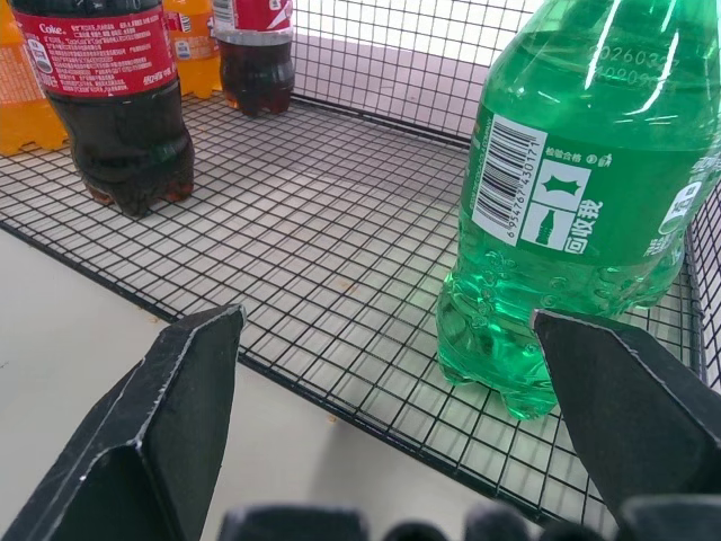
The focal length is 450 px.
### What distance is point (524, 410) from the camera at?
Roughly 16.1 centimetres.

### Is point (475, 247) further back in the scene than point (437, 313)?
No

### So how far away from us is point (158, 382) in this picture?
About 6.5 centimetres.

### Point (539, 212): more than 30 centimetres from the lens or not?
No

### Tell me the distance from the camera to point (456, 443).
About 15.4 centimetres.

### Please report the distance between the lens and point (184, 241).
Approximately 23.9 centimetres.

